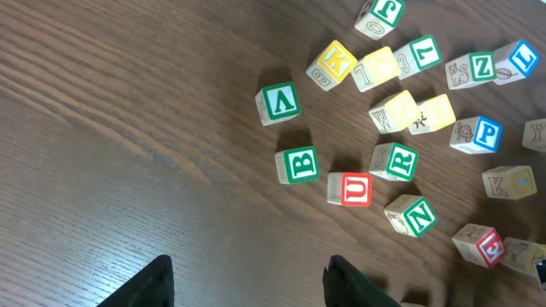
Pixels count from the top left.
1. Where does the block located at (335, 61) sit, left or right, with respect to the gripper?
Right
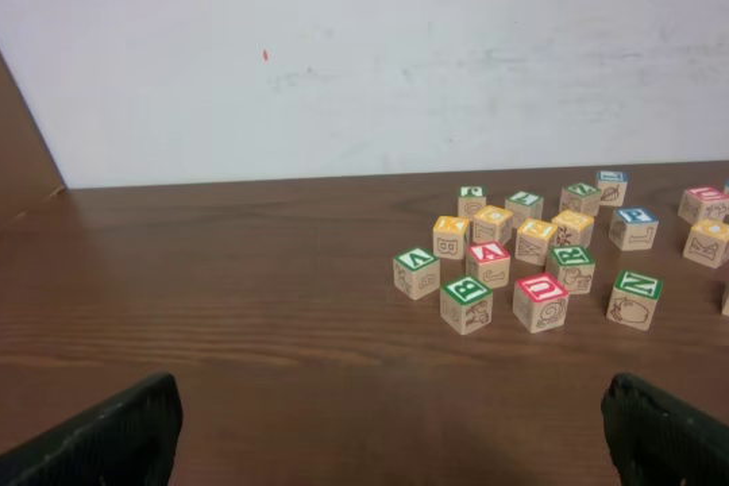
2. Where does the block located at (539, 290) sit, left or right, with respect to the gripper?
Right
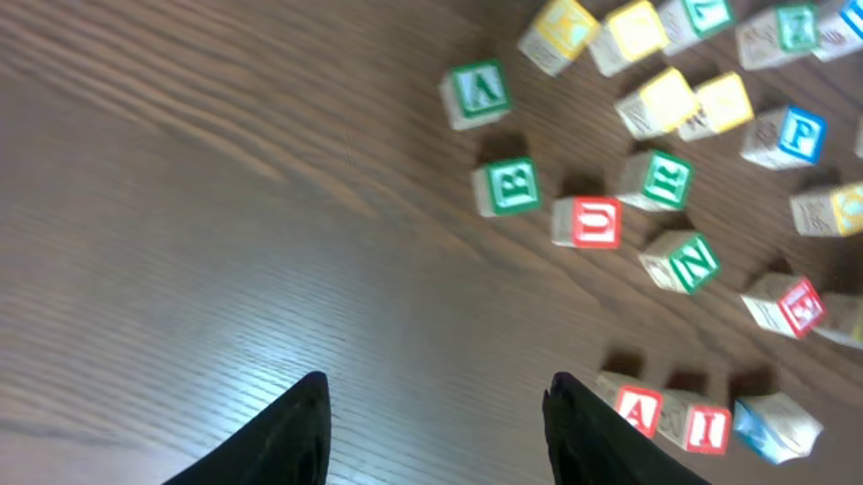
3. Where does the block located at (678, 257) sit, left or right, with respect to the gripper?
Right
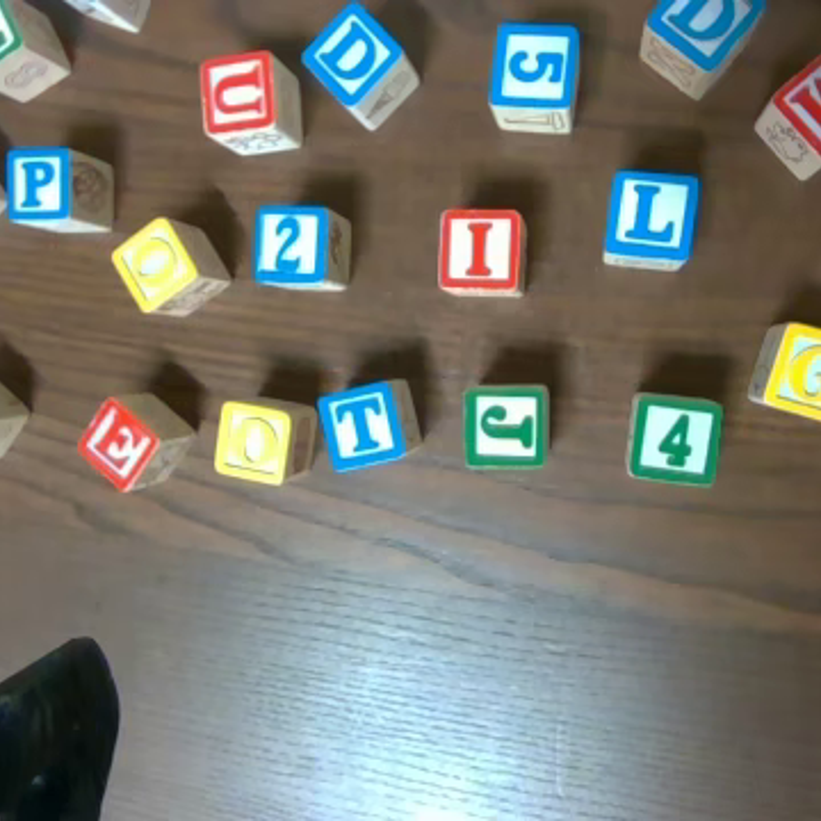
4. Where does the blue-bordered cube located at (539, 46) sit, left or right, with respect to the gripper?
Right
